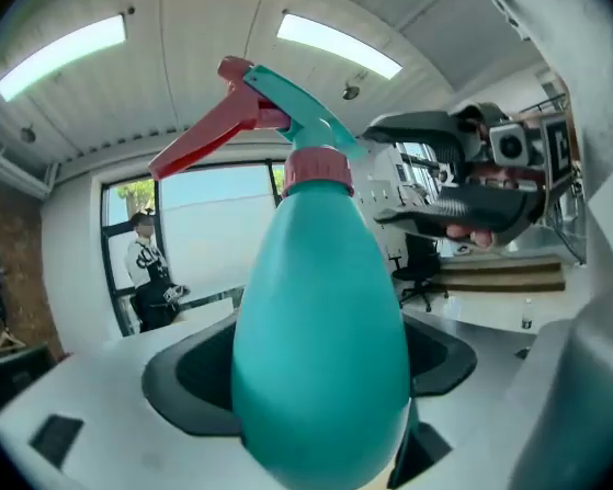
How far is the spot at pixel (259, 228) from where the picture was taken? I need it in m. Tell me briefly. 2.37 meters or so.
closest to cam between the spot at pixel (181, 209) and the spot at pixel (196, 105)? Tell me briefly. Looks like the spot at pixel (196, 105).
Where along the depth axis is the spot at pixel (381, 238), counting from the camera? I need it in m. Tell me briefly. Around 2.30 meters.
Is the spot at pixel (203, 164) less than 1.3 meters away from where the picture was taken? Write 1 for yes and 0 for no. 0
